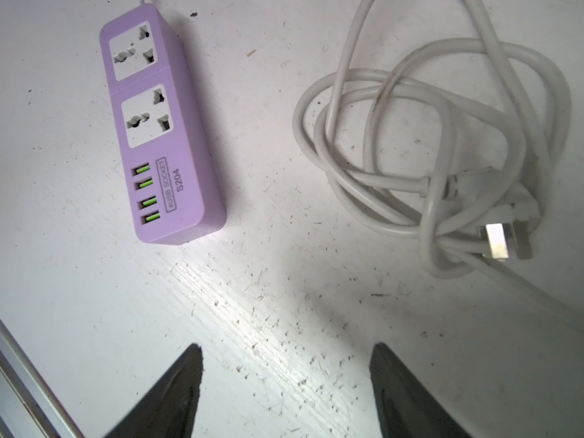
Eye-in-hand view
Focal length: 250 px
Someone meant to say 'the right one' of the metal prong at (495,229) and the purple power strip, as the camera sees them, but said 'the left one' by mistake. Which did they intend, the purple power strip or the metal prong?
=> the metal prong
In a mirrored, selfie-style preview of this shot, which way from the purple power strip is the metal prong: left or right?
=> left
